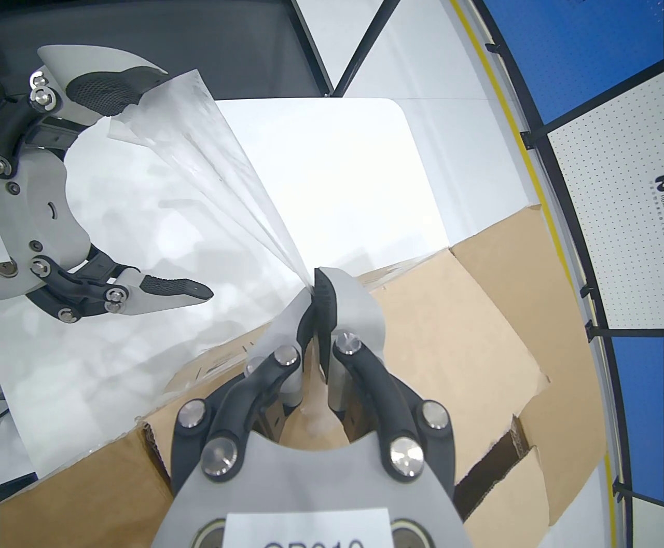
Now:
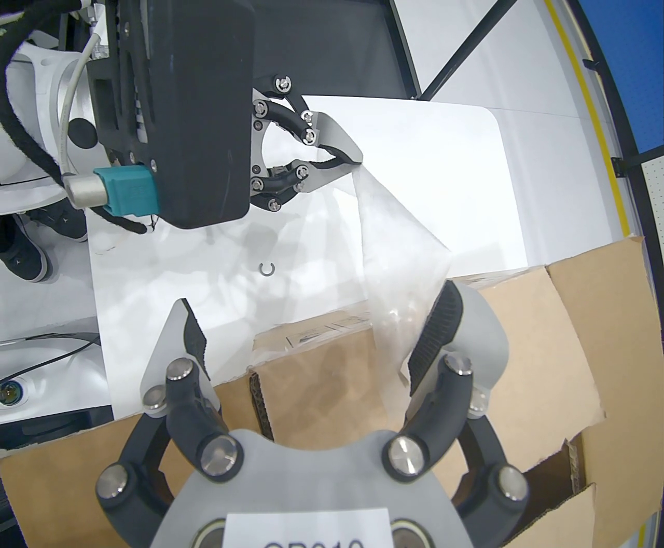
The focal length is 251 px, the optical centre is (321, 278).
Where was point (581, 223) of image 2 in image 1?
[500, 194]
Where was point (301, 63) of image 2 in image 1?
[204, 68]
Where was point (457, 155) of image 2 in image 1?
[371, 149]
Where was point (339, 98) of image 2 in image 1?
[240, 102]
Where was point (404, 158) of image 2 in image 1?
[318, 157]
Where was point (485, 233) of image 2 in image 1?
[407, 219]
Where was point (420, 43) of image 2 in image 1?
[333, 40]
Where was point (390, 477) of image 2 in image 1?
on the gripper
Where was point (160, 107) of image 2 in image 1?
out of view
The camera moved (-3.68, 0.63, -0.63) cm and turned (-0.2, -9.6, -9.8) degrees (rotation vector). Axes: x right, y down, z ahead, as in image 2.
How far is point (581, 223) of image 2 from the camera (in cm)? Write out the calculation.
Same point in image 1: (500, 194)
Lens distortion: too large to triangulate
Depth ≈ 126.3 cm
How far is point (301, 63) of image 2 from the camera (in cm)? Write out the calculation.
Same point in image 1: (204, 68)
Lens distortion: too large to triangulate
Depth ≈ 53.9 cm
